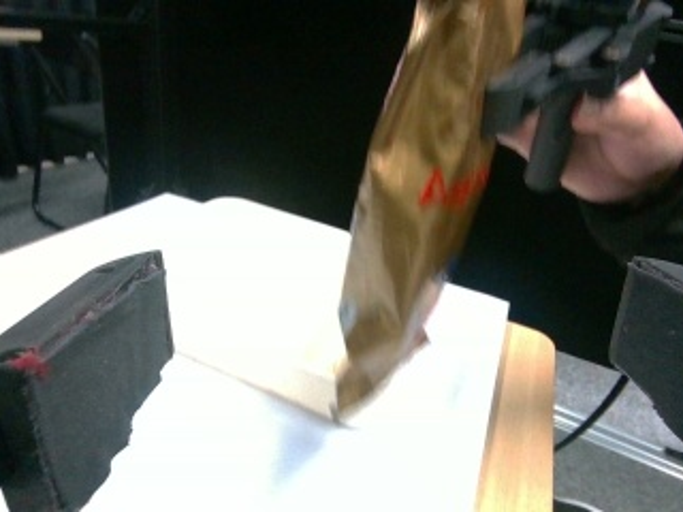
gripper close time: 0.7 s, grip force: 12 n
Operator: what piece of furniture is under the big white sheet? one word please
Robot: table
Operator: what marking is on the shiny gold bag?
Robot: red lettering
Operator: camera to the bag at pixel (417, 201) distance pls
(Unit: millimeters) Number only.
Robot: 166
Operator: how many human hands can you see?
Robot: just one
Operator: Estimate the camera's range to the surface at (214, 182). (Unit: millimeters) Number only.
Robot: 1415
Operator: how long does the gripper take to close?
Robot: the gripper takes 0.7 s to close.
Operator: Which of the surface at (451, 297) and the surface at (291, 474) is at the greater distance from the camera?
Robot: surface at (451, 297)
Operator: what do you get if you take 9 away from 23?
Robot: 14
